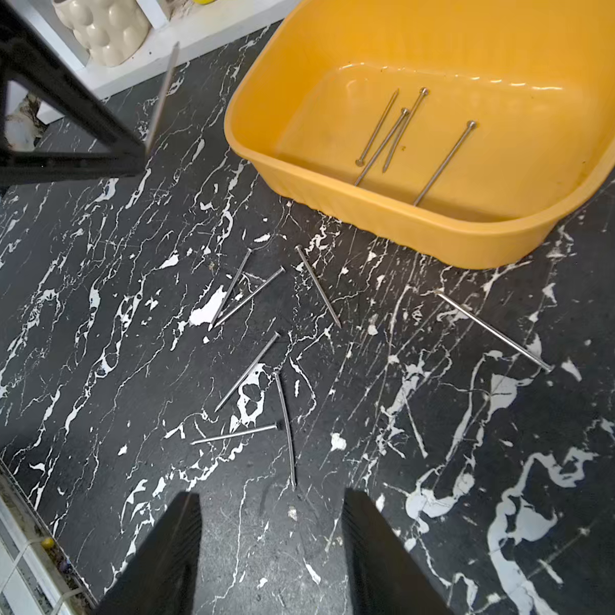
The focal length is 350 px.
How far away along the pointing direction is the shallow round-cornered storage box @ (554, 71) from the gripper fingertips? No need to be exact. Tell me briefly.
About 211 mm along the axis.
Am I to the right of the shallow round-cornered storage box, meaning I should slide left?
No.
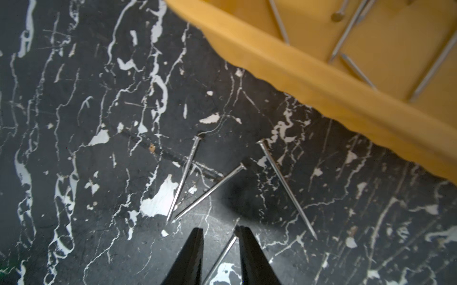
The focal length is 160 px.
How far away along the pointing direction is the shallow yellow-orange plastic tub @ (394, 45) from the gripper fingertips? No need to be exact. Tell me briefly.
About 46 mm along the axis.
Am I to the right of the shallow yellow-orange plastic tub, meaning I should slide left?
No.
